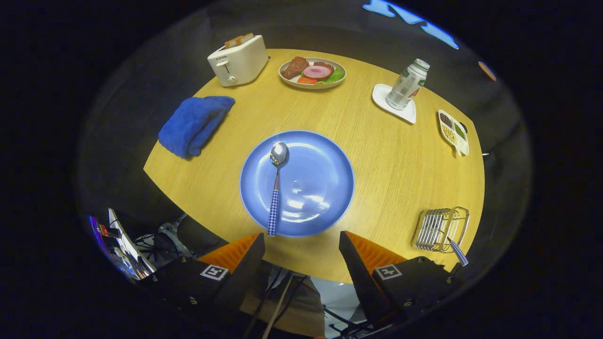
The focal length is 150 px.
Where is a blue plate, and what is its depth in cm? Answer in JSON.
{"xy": [325, 188], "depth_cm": 28.4}
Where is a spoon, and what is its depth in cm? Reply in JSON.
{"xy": [276, 188], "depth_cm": 27.9}
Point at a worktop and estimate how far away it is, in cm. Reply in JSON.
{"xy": [386, 156], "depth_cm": 30.5}
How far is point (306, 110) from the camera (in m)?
0.347
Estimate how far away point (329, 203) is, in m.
0.275
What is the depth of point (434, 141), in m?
0.314
